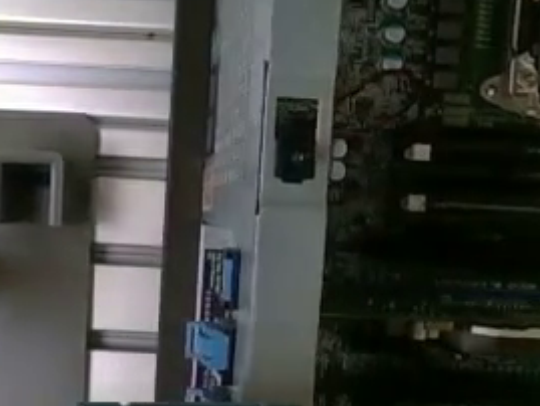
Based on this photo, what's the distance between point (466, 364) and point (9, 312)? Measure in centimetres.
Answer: My estimate is 20.2 centimetres.
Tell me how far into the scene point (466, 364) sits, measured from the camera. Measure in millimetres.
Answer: It's 358 millimetres away.
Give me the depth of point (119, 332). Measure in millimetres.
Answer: It's about 353 millimetres away.
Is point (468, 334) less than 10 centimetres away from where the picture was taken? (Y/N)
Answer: N
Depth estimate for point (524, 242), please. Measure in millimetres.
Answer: The camera is 361 millimetres from point (524, 242).
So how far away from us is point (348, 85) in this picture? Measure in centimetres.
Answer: It's 34.9 centimetres away.
